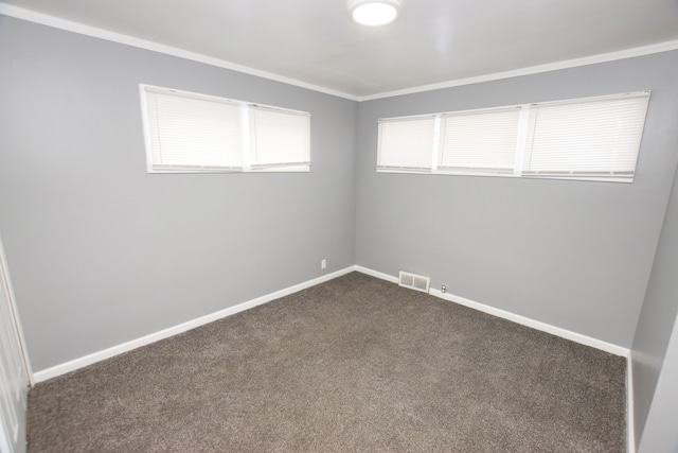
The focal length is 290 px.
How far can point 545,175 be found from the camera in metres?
2.74

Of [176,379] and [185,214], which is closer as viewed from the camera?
[176,379]

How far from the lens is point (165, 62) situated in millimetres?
2379

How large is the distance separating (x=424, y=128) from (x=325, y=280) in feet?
7.67

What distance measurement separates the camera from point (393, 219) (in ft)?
12.9

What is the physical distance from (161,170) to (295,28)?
5.08ft

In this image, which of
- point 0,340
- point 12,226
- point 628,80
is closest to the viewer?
point 0,340

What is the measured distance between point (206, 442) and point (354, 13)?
2584 mm

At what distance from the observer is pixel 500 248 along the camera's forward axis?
10.2ft

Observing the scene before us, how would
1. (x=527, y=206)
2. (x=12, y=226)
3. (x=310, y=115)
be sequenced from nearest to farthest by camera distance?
(x=12, y=226) → (x=527, y=206) → (x=310, y=115)

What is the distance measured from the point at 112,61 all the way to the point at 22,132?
76 centimetres

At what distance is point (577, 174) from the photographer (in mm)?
2576

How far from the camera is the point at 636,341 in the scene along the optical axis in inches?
91.3

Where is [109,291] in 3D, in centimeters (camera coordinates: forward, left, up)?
(235, 183, -52)

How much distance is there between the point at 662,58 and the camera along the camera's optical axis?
84.9 inches

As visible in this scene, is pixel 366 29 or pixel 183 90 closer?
pixel 366 29

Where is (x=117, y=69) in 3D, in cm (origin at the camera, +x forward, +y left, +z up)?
(216, 164, 116)

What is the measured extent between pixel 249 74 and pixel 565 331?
3928 millimetres

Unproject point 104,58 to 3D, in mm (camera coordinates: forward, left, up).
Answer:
(2111, 1687, 1204)

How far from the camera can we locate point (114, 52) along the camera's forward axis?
215 centimetres

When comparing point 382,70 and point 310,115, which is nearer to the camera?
point 382,70

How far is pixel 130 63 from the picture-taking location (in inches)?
87.3

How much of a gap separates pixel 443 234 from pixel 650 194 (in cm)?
173
